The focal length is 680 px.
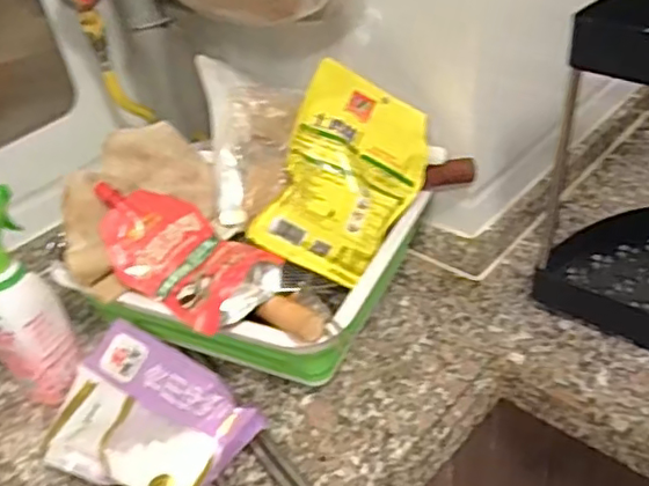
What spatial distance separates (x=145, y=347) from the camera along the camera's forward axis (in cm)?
72.4

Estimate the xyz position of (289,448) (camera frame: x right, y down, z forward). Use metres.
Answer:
(-0.035, 0.201, 0.670)

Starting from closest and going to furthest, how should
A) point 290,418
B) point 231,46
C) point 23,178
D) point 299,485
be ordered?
point 299,485
point 290,418
point 23,178
point 231,46

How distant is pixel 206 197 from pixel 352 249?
0.575 ft

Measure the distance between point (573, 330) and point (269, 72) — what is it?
0.579 metres

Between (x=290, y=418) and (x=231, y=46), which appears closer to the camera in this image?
(x=290, y=418)

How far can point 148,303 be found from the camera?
694 millimetres

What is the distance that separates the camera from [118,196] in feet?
2.295

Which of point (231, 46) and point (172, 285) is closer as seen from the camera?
point (172, 285)

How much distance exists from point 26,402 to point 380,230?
43.7 centimetres

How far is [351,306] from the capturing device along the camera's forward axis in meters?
0.650

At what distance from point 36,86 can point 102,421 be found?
0.635 metres

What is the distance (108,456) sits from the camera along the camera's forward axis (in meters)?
0.643

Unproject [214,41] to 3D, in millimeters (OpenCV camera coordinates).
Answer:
(-163, -302, 1026)

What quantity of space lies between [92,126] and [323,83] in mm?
387

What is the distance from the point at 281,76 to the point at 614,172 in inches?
20.33

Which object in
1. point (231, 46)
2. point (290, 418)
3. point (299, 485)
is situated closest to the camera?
point (299, 485)

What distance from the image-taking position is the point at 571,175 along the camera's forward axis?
38.71 inches

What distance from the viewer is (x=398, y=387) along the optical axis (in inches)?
28.16

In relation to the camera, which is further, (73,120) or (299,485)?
(73,120)

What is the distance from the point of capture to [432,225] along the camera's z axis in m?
0.858

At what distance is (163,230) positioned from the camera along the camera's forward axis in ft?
2.309

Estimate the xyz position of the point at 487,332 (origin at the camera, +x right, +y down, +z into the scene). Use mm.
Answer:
(183, 101, 762)
